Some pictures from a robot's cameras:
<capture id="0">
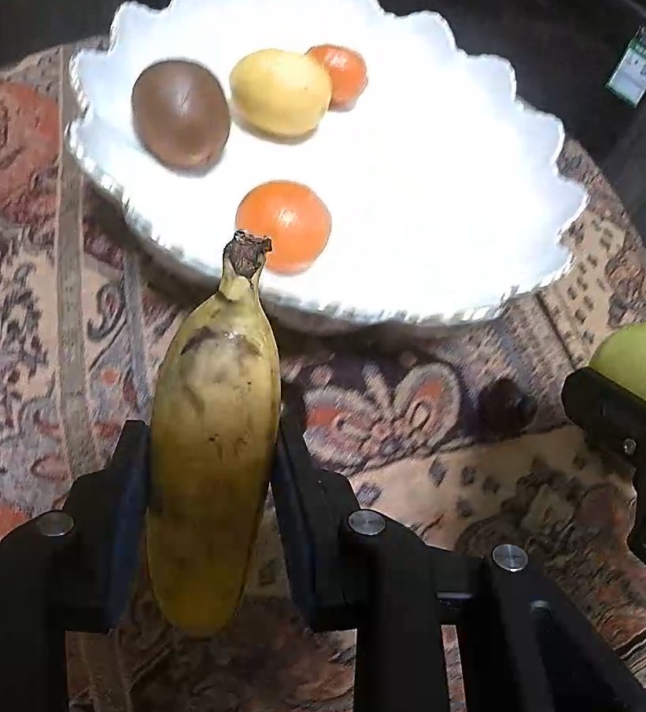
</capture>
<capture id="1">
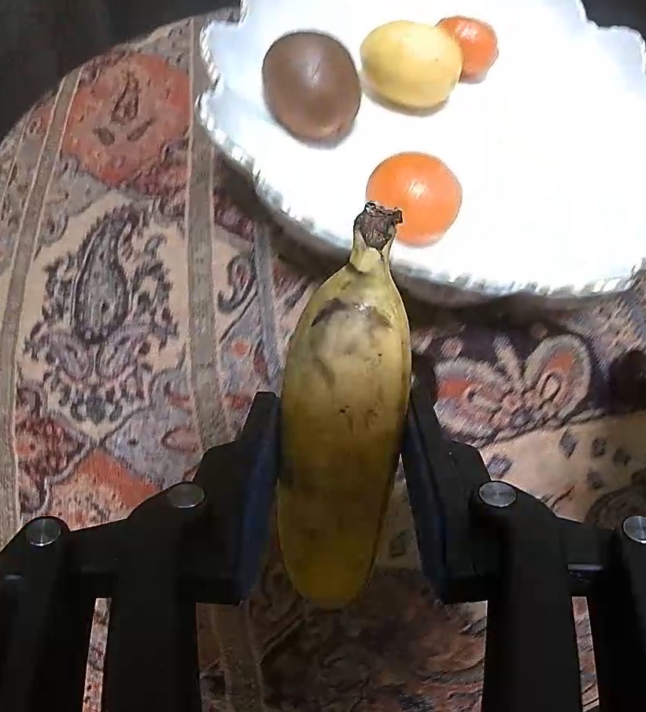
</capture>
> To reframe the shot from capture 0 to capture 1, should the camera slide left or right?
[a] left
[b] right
a
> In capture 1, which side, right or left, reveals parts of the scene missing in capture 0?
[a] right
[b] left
b
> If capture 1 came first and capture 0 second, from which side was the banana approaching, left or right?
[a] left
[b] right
b
